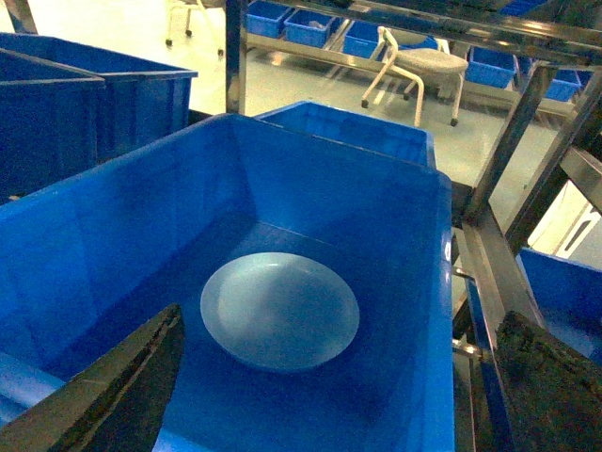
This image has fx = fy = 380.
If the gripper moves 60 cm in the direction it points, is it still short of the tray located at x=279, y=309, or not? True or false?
False

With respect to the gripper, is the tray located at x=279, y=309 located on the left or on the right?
Left

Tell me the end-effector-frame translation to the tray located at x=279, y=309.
Left by 4.5 cm, down by 24.2 cm and forward by 27.7 cm

